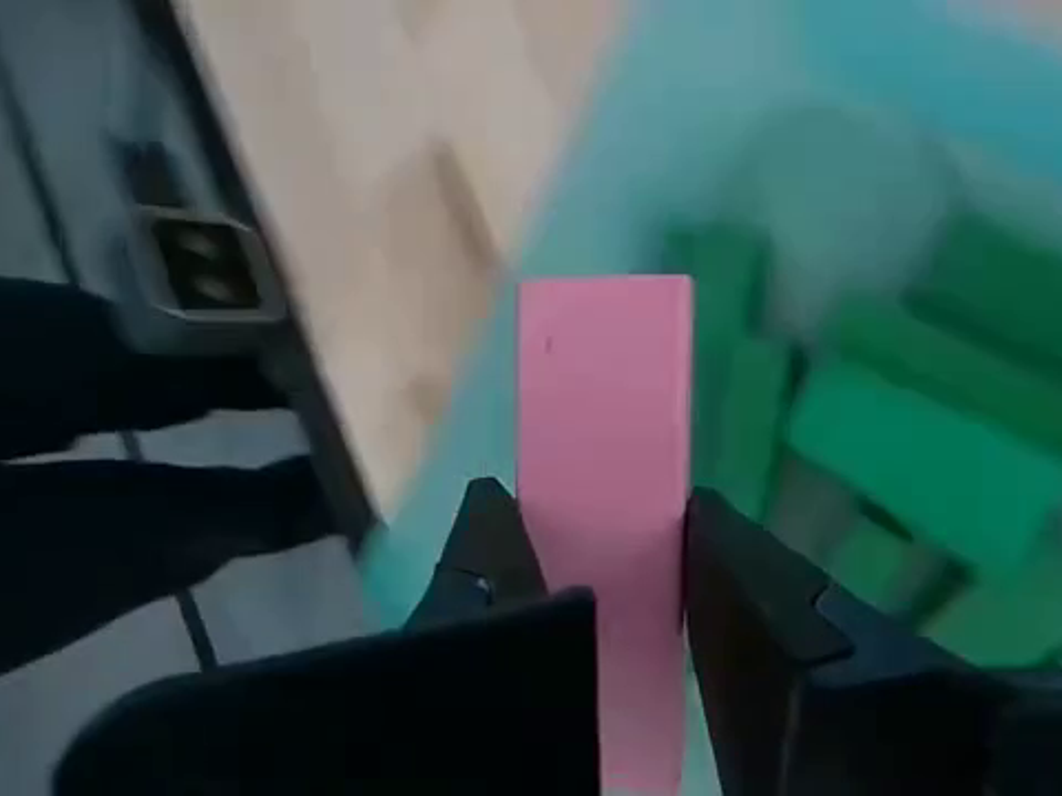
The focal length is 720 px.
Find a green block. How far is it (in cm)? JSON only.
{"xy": [974, 487], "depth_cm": 16.9}
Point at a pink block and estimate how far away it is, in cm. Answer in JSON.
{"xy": [605, 328], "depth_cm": 10.1}
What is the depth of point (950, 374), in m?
0.17
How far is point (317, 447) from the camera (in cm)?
29.1
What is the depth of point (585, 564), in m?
0.10
